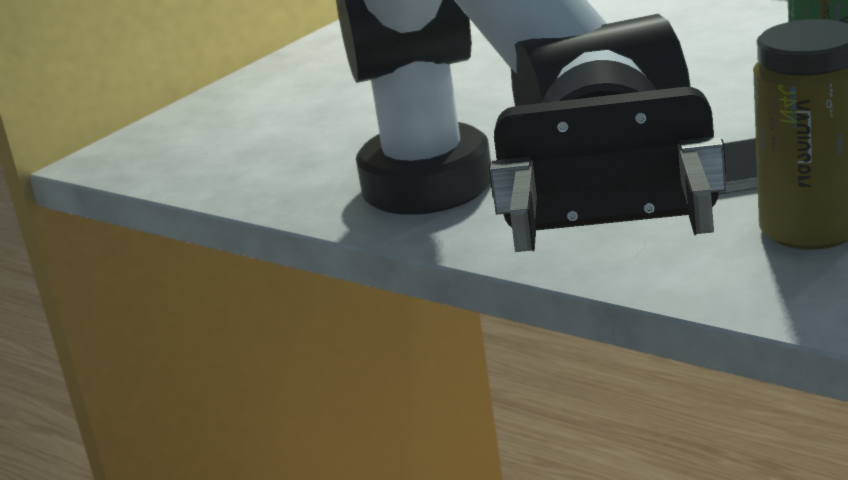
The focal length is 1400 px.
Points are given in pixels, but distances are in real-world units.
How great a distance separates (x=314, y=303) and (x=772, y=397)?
903 mm

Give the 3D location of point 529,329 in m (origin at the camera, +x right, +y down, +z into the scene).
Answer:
(0.179, 0.152, 2.389)

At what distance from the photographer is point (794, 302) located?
2.685ft

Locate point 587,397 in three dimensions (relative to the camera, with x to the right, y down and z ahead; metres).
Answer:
(0.254, 0.244, 2.178)

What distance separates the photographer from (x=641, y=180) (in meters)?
0.614

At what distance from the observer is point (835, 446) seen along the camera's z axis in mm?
1981

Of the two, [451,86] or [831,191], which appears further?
[451,86]

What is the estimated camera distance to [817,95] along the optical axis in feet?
2.691

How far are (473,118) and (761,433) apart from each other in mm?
1060

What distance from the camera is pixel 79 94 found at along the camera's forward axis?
1201 millimetres

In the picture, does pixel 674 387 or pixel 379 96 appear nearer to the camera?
pixel 379 96

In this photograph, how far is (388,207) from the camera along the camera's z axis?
1.000m

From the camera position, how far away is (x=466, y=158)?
991mm

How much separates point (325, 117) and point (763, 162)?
449 millimetres

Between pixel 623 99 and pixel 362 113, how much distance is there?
593 millimetres

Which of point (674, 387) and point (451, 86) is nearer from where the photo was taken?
point (451, 86)

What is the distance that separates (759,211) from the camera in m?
0.889
